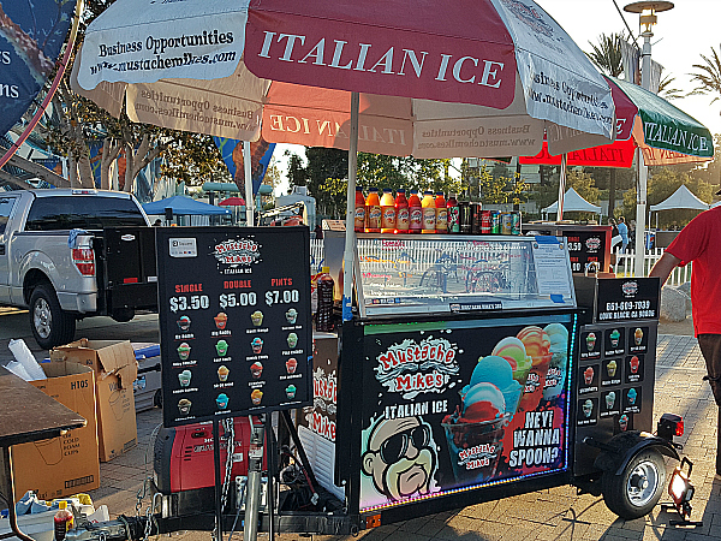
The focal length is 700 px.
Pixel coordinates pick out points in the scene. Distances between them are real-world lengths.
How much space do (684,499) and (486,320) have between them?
1726mm

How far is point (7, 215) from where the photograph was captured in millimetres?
9955

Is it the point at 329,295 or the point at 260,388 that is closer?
the point at 260,388

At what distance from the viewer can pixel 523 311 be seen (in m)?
3.91

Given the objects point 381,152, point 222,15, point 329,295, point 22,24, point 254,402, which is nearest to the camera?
point 222,15

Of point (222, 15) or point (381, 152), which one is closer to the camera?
point (222, 15)

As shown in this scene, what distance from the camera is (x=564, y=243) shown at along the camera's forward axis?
4.23 metres

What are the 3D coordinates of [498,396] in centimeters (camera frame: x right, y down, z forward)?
(78, 71, 388)

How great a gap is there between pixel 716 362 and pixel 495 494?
193 cm

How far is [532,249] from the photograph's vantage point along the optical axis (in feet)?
13.6

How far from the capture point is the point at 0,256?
9.96 metres

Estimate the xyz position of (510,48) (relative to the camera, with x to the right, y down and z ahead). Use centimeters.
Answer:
(66, -98, 303)

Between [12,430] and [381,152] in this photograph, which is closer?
[12,430]

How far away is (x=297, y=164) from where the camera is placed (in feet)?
128

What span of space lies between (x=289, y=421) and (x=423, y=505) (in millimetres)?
855

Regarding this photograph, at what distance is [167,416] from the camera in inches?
125

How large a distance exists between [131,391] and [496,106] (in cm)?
385

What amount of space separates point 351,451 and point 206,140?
1233 centimetres

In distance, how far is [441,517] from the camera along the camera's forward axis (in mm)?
4228

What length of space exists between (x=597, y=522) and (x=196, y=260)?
2.83 meters

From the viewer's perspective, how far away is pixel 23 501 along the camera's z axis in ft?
12.5

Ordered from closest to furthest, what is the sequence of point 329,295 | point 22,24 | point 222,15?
point 222,15 → point 329,295 → point 22,24

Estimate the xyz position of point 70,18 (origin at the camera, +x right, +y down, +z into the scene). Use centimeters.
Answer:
(-209, -182, 516)
